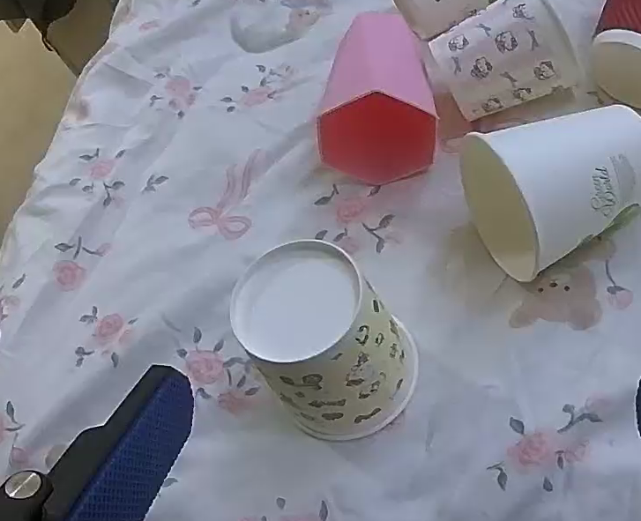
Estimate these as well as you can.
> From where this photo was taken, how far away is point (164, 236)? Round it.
Approximately 33 centimeters
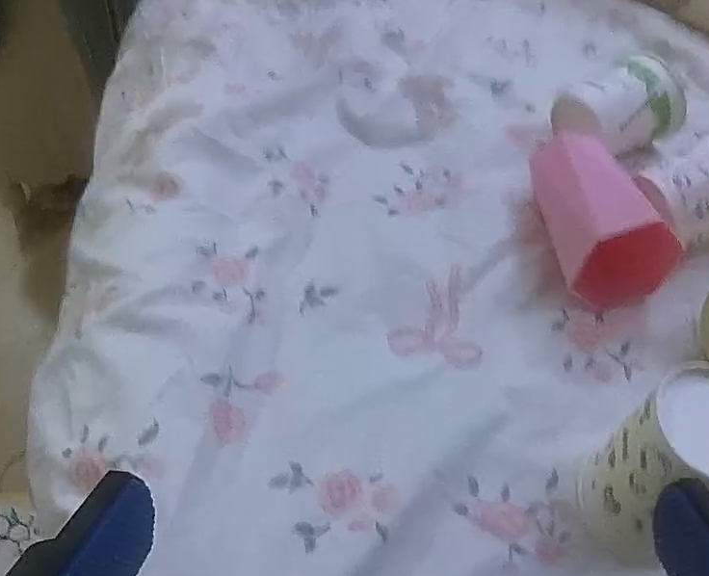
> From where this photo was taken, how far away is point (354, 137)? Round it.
Approximately 39 centimeters
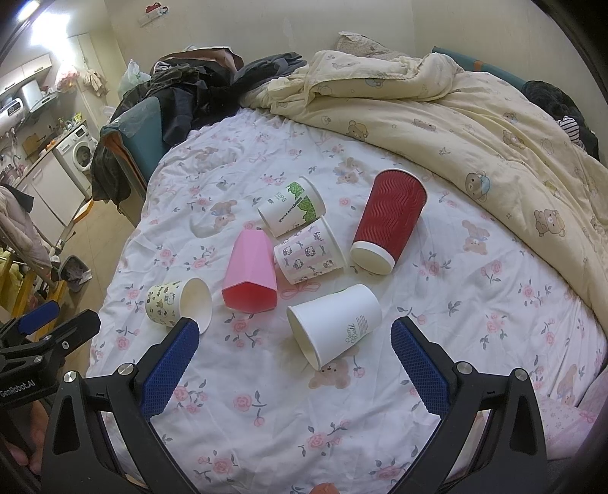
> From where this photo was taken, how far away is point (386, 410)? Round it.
Approximately 18 centimeters
